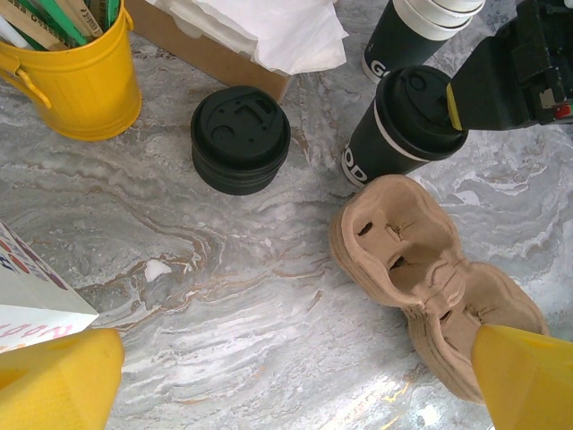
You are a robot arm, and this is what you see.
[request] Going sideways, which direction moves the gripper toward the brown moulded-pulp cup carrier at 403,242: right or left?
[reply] right
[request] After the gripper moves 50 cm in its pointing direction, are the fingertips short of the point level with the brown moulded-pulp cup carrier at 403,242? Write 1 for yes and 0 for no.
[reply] 0
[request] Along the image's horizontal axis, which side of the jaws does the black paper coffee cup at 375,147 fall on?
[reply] right
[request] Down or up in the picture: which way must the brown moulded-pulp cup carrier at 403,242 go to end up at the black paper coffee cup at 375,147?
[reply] up
